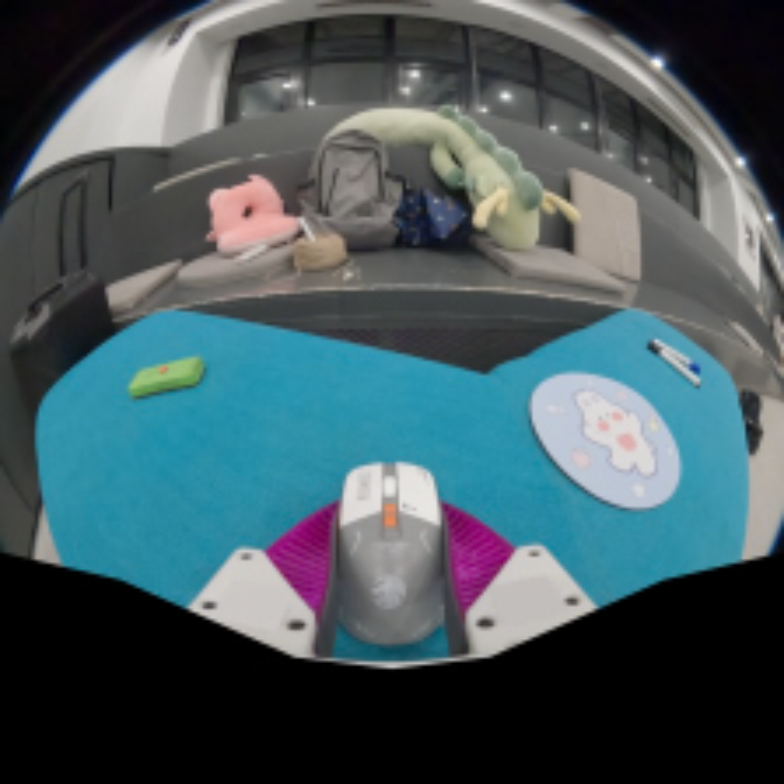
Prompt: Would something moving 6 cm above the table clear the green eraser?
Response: yes

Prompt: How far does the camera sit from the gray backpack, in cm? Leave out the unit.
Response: 81.0

